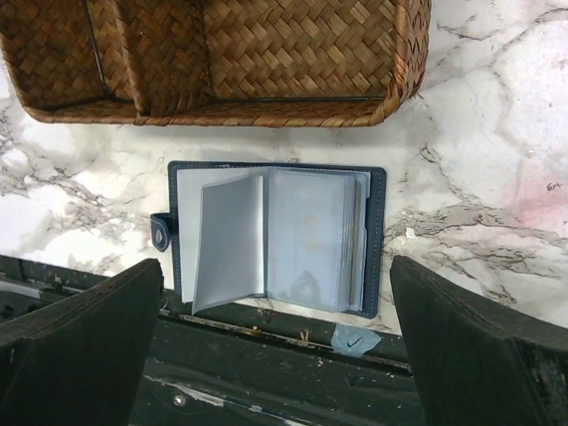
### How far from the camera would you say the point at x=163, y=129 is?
about 32.1 cm

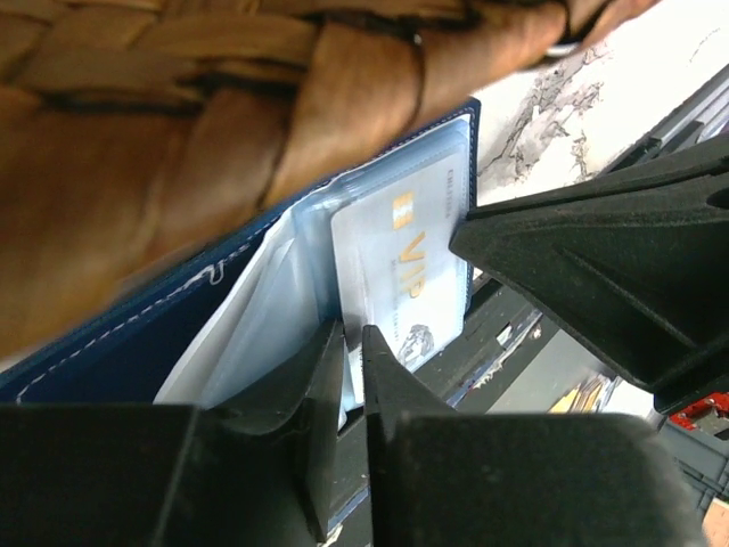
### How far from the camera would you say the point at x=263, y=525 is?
about 6.2 cm

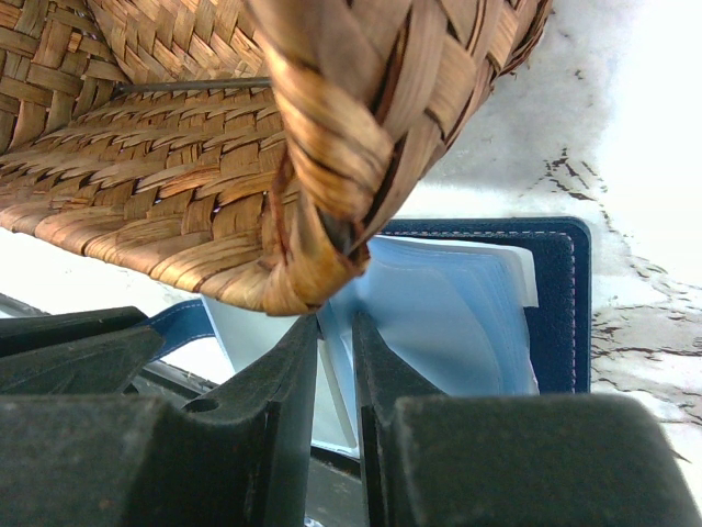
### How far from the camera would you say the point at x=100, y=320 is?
about 17.6 cm

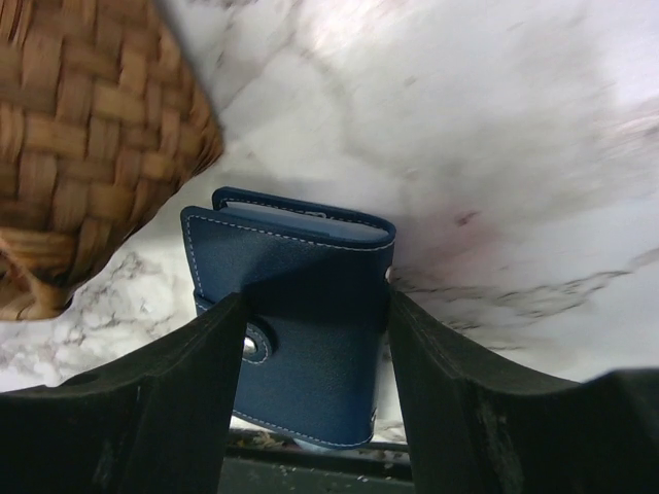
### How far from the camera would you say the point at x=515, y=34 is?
about 9.9 cm

